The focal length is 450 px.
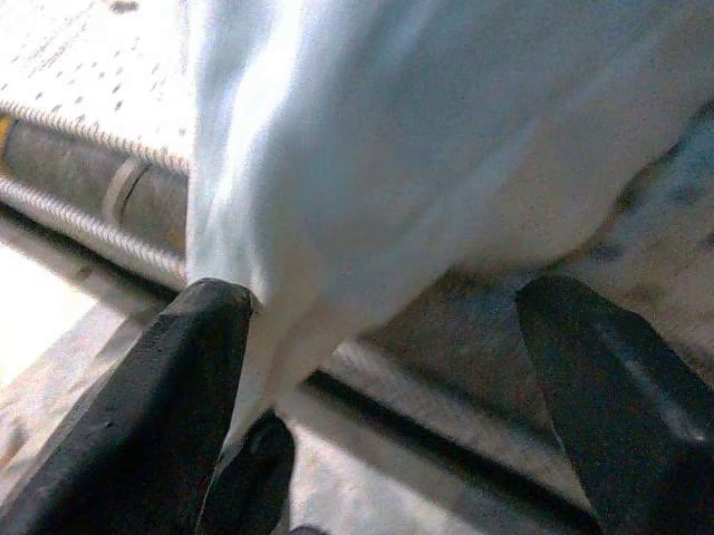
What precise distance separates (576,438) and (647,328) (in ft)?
0.07

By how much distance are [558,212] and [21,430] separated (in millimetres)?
858

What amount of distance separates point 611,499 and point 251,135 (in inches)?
3.26

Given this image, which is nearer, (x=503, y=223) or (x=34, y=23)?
(x=503, y=223)

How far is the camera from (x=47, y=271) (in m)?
0.86

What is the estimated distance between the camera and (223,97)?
93mm

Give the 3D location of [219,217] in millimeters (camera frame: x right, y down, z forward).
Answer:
(-31, -10, 99)

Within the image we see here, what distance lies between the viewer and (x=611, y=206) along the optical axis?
0.10 m

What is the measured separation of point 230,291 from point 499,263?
0.186 feet

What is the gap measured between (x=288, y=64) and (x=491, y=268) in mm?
60

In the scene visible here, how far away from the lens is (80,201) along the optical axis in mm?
280

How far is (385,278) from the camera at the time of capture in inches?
3.59

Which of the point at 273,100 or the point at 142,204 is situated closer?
the point at 273,100

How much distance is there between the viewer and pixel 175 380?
0.06 m

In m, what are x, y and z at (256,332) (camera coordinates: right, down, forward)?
(-0.024, 0.015, 0.101)

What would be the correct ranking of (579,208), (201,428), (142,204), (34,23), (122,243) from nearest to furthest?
(201,428) → (579,208) → (142,204) → (122,243) → (34,23)

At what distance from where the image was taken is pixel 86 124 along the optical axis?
258 millimetres

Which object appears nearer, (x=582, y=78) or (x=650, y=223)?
(x=582, y=78)

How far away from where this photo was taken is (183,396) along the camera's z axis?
0.210 ft

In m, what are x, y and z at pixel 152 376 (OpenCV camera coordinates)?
(-0.029, 0.015, 0.062)

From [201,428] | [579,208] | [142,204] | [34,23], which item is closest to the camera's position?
[201,428]

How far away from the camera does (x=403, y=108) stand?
0.07 m

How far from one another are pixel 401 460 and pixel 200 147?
504mm
